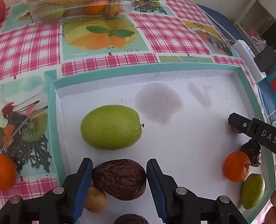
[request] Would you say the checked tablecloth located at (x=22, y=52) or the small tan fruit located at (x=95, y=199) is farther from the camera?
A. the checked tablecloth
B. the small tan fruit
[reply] A
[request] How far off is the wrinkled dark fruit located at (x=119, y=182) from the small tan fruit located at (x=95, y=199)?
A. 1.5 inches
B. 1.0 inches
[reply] B
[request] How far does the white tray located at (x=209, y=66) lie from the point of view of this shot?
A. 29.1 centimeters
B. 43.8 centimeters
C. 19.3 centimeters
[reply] C
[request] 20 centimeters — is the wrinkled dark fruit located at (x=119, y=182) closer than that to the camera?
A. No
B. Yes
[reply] B
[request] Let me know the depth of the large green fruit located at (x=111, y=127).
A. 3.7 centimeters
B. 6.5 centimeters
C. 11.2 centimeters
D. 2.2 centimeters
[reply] C
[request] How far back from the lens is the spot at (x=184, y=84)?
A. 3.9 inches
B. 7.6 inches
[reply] B
